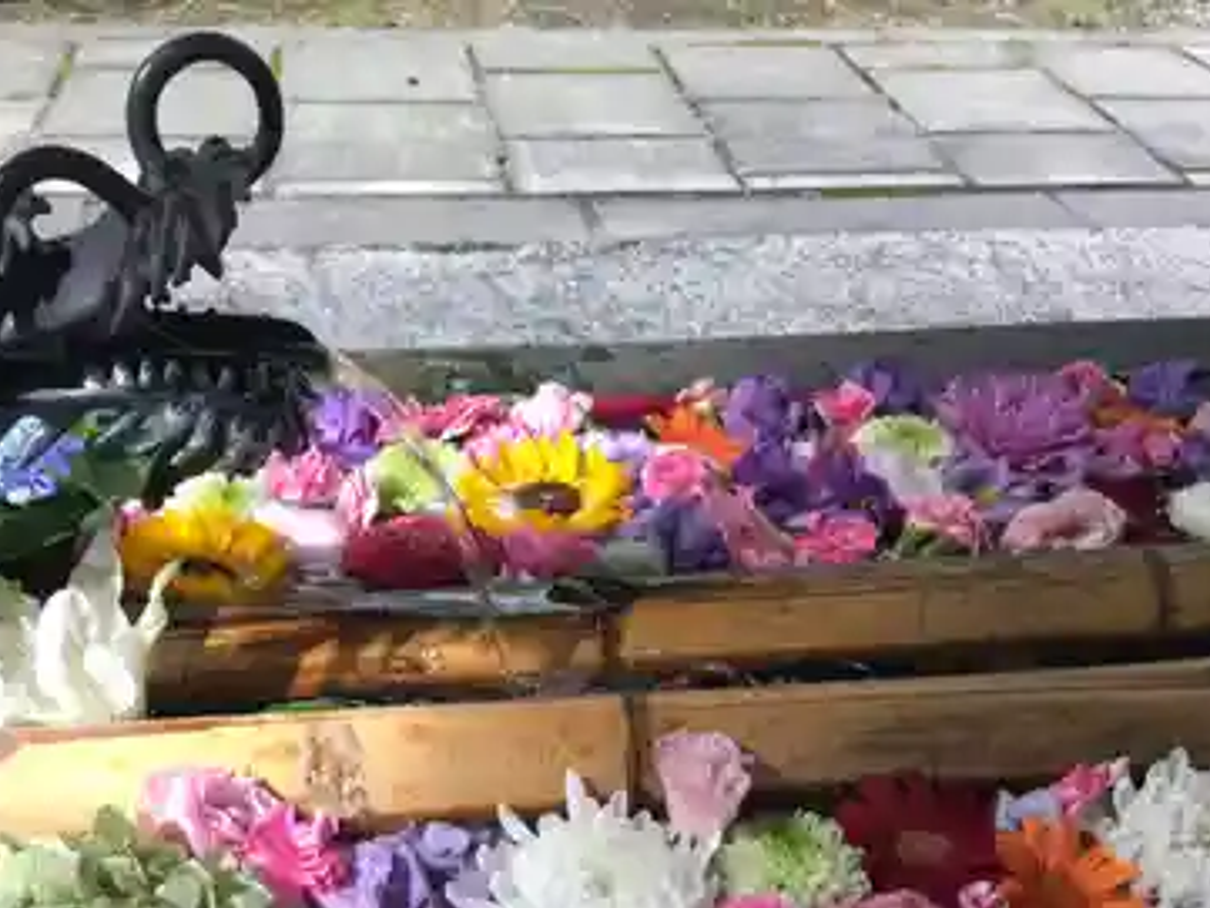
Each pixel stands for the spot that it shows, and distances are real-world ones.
- Distance, the spot at pixel [199, 779] to the spot at pixel [501, 541]?
- around 0.27 meters
- Is the yellow sunflower seen at [544, 487] less than 0.9 meters out from the lens? (yes/no)
- no
- How far from the camera would you say the spot at pixel [501, 541] is?
- around 1.51 meters
- In the actual world, the spot at pixel [846, 805] is how far from the yellow sunflower seen at [544, 487]?
- around 0.33 meters
- From the camera, how far is the spot at pixel [846, 805]?
- around 1.33 meters
- what is distance of the spot at pixel [1137, 594] to the camera
- around 1.45 meters
- What depth would a depth sensor at the camera report for the spot at pixel [199, 779]?
- around 1.28 meters
